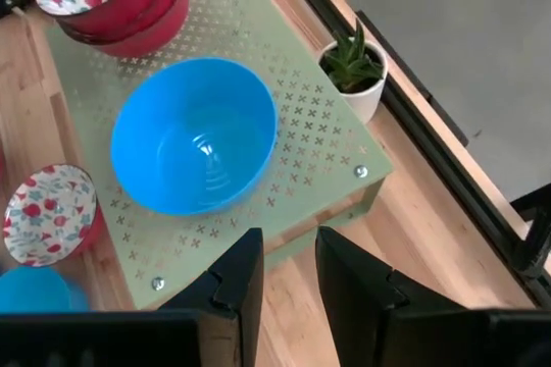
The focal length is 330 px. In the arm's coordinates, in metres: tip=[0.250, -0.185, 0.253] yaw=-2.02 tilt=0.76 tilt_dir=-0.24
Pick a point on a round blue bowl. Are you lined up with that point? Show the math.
Round blue bowl: at (32, 291)
Where the gripper would land if lowered vertically: (319, 294)
Error right in the picture ≈ -0.332 m
Error up in the picture ≈ 0.003 m
Picture right, in the arm's axes = (cos(yaw), sin(yaw)) = (cos(-2.02), sin(-2.02)) = (-0.434, -0.901)
Picture up, in the arm's axes = (-sin(yaw), cos(yaw)) = (0.901, -0.434)
Move = error right × picture right + error up × picture up = -0.332 × (-0.434, -0.901) + 0.003 × (0.901, -0.434) = (0.147, 0.298) m
Target = tip + move = (0.250, -0.185) + (0.147, 0.298) = (0.397, 0.113) m
Distance to move = √(0.147² + 0.298²) = 0.332 m
Lined up (within 0.02 m)? 0.332 ≥ 0.02, so no
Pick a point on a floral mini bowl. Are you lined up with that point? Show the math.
Floral mini bowl: at (52, 218)
Where the gripper would land if lowered vertically: (319, 294)
Error right in the picture ≈ -0.329 m
Error up in the picture ≈ 0.091 m
Picture right, in the arm's axes = (cos(yaw), sin(yaw)) = (cos(-2.02), sin(-2.02)) = (-0.434, -0.901)
Picture up, in the arm's axes = (-sin(yaw), cos(yaw)) = (0.901, -0.434)
Move = error right × picture right + error up × picture up = -0.329 × (-0.434, -0.901) + 0.091 × (0.901, -0.434) = (0.225, 0.257) m
Target = tip + move = (0.250, -0.185) + (0.225, 0.257) = (0.475, 0.072) m
Distance to move = √(0.225² + 0.257²) = 0.342 m
Lined up (within 0.02 m)? 0.342 ≥ 0.02, so no
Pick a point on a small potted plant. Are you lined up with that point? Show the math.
Small potted plant: at (353, 60)
Where the gripper would land if lowered vertically: (319, 294)
Error right in the picture ≈ 0.052 m
Error up in the picture ≈ 0.225 m
Picture right, in the arm's axes = (cos(yaw), sin(yaw)) = (cos(-2.02), sin(-2.02)) = (-0.434, -0.901)
Picture up, in the arm's axes = (-sin(yaw), cos(yaw)) = (0.901, -0.434)
Move = error right × picture right + error up × picture up = 0.052 × (-0.434, -0.901) + 0.225 × (0.901, -0.434) = (0.180, -0.145) m
Target = tip + move = (0.250, -0.185) + (0.180, -0.145) = (0.430, -0.330) m
Distance to move = √(0.180² + (-0.145)²) = 0.231 m
Lined up (within 0.02 m)? 0.231 ≥ 0.02, so no
